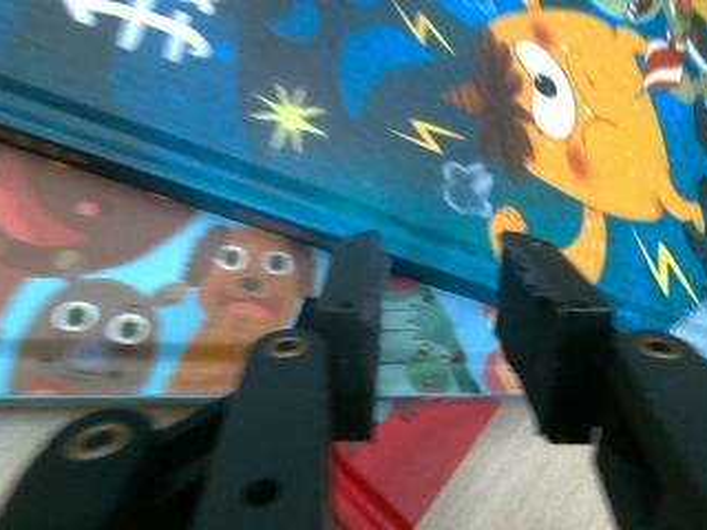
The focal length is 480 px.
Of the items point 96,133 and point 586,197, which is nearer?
point 96,133

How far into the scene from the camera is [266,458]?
52 mm

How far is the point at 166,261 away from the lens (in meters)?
0.104

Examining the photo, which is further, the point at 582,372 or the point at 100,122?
the point at 100,122

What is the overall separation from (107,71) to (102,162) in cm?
1.7

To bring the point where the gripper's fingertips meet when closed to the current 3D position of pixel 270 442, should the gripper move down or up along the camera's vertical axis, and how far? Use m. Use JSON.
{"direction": "down", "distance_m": 0.018}

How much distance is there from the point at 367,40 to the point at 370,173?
0.037 meters

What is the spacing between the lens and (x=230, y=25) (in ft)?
0.342

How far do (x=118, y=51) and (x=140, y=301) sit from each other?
0.049m

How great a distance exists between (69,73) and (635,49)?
0.174 meters

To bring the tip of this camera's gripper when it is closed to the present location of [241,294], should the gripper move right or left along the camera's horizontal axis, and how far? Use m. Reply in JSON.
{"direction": "left", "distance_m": 0.043}

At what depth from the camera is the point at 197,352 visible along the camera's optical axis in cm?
10.0

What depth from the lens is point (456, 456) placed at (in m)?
0.117

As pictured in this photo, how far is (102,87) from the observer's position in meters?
0.093

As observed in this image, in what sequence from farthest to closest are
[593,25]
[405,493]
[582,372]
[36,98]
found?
[593,25]
[405,493]
[36,98]
[582,372]

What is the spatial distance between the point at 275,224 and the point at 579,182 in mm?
79

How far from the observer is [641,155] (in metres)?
0.136

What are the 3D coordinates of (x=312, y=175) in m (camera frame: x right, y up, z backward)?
(-0.008, 0.018, -0.099)

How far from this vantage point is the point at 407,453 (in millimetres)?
113

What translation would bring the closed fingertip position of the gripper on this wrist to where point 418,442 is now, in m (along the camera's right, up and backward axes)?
(-0.003, -0.041, -0.004)

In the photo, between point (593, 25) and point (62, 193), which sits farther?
point (593, 25)

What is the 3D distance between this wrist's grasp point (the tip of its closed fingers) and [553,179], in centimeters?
4.0

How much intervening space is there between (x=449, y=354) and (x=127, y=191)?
0.077m

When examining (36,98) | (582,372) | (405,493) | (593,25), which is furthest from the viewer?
(593,25)

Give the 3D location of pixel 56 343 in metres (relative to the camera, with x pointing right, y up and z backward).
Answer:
(-0.055, -0.015, -0.094)

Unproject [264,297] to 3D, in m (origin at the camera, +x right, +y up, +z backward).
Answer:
(-0.019, -0.007, -0.108)

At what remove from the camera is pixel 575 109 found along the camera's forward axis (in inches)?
5.38
